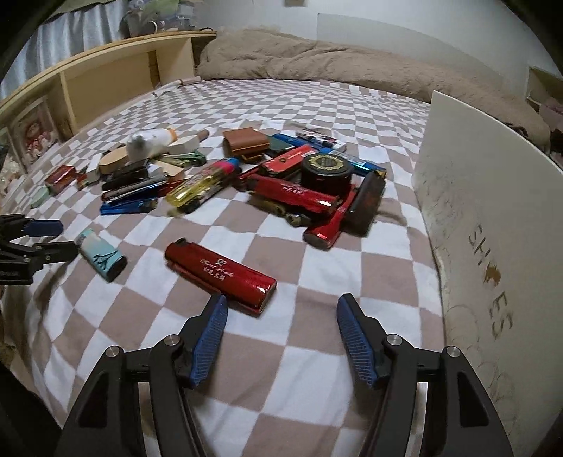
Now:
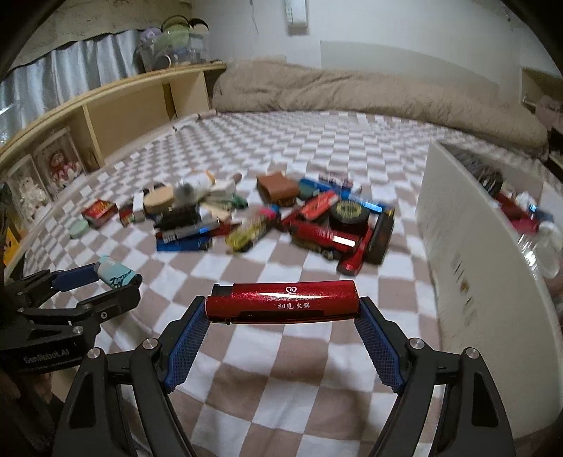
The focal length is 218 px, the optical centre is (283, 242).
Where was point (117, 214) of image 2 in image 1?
[75, 179]
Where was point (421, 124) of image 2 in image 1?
[418, 102]
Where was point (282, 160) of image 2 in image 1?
[258, 118]
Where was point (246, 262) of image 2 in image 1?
[187, 225]
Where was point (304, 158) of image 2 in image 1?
[283, 117]
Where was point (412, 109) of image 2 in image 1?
[410, 86]
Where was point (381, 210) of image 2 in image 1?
[369, 169]
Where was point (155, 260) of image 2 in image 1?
[96, 224]
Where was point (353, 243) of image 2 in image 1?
[328, 204]
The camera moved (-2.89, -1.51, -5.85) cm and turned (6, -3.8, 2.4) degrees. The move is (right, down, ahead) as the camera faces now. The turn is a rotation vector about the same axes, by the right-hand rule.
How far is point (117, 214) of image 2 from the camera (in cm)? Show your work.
Same point in image 1: (75, 179)
Lens distortion: too large to triangulate
Depth ≈ 32.7 cm
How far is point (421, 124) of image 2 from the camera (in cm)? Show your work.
Same point in image 1: (418, 102)
Lens distortion: too large to triangulate
Depth ≈ 69.4 cm
